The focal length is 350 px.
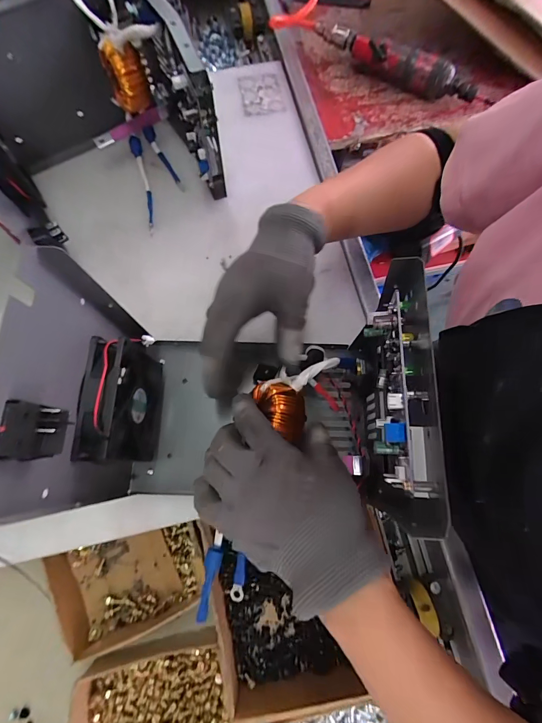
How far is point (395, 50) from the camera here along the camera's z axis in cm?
48.3

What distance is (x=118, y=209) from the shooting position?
0.424 meters

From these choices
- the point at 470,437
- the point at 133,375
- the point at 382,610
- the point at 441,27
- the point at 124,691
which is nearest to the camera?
the point at 382,610

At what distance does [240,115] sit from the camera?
48.3cm

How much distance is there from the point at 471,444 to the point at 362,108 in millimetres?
494

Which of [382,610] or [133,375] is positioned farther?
[133,375]

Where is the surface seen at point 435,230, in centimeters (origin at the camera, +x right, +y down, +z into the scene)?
(17.3, -13.8, 36.4)

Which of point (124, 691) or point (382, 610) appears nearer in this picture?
point (382, 610)

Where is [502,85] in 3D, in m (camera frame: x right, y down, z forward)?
(0.350, -0.417, 0.522)

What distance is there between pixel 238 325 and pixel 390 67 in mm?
487

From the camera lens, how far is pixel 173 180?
44.2 cm

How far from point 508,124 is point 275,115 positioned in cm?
34.7

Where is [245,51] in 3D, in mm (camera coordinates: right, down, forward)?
(-42, -520, 581)

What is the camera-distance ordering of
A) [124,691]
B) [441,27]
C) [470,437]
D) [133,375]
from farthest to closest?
1. [441,27]
2. [124,691]
3. [133,375]
4. [470,437]

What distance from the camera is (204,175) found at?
16.17 inches

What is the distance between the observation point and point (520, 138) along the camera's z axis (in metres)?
0.239

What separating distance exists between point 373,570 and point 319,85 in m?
0.609

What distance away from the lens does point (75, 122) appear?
436 mm

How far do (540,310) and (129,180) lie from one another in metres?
0.452

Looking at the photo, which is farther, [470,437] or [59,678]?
[59,678]

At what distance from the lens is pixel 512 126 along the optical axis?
0.243m

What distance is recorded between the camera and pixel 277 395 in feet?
0.906

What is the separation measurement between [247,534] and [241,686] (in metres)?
0.242
